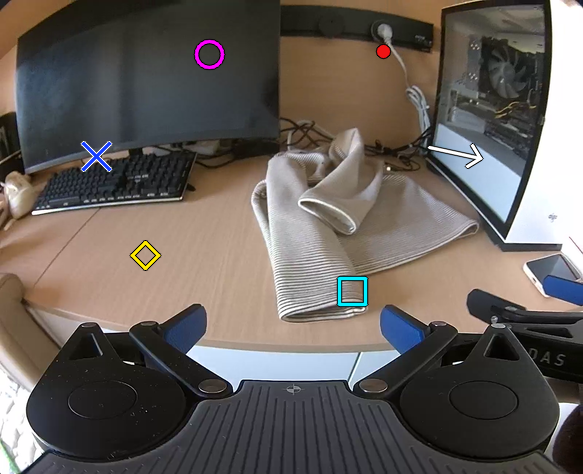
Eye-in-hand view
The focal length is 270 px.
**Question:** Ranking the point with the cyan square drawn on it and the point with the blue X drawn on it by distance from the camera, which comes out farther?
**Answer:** point with the blue X drawn on it

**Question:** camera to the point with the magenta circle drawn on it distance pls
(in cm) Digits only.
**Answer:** 39.6

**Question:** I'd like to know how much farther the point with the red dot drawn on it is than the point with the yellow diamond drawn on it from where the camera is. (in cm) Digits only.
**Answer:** 18.0

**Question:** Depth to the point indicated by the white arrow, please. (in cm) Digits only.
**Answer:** 40.1

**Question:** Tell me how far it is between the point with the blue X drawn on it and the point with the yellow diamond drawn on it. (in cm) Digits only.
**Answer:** 37.5

